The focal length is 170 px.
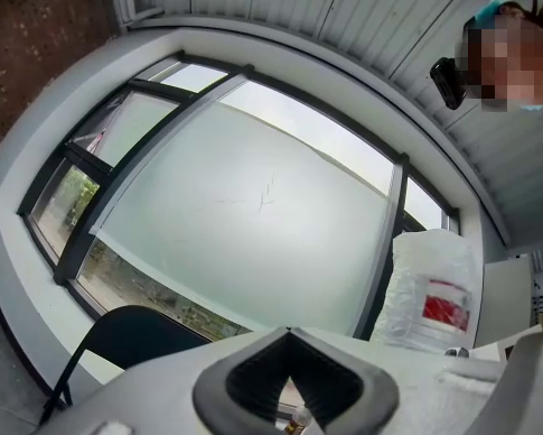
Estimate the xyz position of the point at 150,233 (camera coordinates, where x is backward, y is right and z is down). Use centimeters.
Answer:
(-80.2, -64.2, 7.0)

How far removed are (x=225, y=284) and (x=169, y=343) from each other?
0.444 meters

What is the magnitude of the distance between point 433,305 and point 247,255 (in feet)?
2.500

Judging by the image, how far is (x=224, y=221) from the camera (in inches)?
34.75

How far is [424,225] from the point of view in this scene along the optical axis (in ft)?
3.837

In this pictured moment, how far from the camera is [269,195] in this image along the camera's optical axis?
97.3 cm

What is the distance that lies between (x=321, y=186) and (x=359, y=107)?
83.4cm

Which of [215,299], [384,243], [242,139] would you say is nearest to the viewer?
[215,299]

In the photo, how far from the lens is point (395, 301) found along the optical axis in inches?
12.86

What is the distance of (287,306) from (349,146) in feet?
4.167

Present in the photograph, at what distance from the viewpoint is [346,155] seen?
121.1 cm

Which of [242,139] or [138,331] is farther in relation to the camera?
[242,139]

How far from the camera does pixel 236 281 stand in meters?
0.783

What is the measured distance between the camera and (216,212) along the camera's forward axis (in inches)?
35.23

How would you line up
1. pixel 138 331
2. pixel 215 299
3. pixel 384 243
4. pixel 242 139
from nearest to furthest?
1. pixel 138 331
2. pixel 215 299
3. pixel 384 243
4. pixel 242 139

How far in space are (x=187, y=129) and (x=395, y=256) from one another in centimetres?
136.0

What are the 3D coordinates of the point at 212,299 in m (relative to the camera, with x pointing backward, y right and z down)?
(-0.736, -0.293, 0.389)

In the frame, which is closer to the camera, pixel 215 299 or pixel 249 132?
pixel 215 299

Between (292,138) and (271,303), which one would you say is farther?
(292,138)

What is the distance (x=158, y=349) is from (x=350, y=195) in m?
1.219

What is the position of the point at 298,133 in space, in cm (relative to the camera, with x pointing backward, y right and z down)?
(-120.2, 19.0, -62.3)

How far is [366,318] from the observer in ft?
2.312

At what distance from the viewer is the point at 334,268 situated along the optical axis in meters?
0.876
